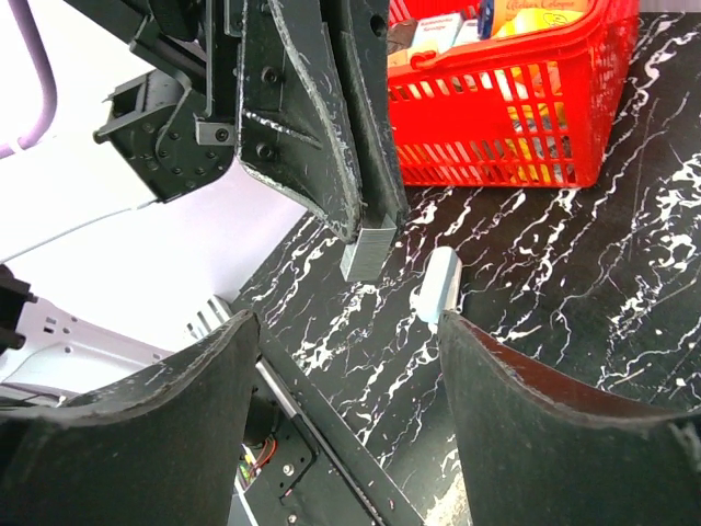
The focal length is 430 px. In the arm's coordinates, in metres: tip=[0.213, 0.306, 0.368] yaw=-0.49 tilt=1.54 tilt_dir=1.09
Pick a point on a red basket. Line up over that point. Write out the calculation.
Red basket: pixel (483, 117)
Spot straight below the gripper: (562, 492)
Offset right in the image ≈ 0.050 m, ignoring height (the point only appears left of the landing spot because of the viewpoint)
Offset up in the image ≈ 0.331 m
Image right, in the arm's axes = (cos(yaw), sin(yaw)) = (cos(-0.49), sin(-0.49)) = (0.882, -0.471)
Image up, in the arm's axes = (-sin(yaw), cos(yaw)) = (0.471, 0.882)
Move = offset right × image right + offset up × image up = 0.050 × (0.882, -0.471) + 0.331 × (0.471, 0.882) = (0.200, 0.268) m
Target = tip + move = (0.213, 0.306) + (0.200, 0.268) = (0.413, 0.574) m
Distance to move = √(0.200² + 0.268²) = 0.334 m
Lined up already (within 0.02 m)? 0.334 ≥ 0.02, so no
